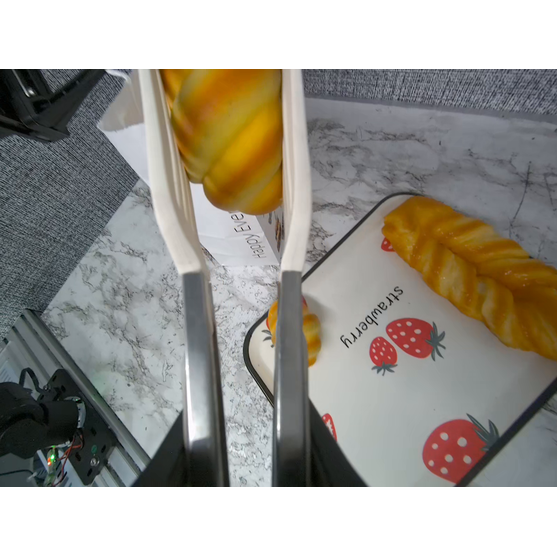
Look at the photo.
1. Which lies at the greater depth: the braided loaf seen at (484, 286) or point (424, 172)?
point (424, 172)
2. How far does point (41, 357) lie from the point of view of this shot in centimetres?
44.0 centimeters
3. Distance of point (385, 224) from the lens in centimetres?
35.9 centimeters
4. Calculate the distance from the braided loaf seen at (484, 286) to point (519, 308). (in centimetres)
3.4 centimeters
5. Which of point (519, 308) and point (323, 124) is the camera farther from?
point (323, 124)
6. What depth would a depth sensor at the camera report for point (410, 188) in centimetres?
40.0 centimeters
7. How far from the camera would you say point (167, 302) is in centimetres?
42.2 centimeters
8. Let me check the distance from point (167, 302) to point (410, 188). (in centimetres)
45.8 centimeters
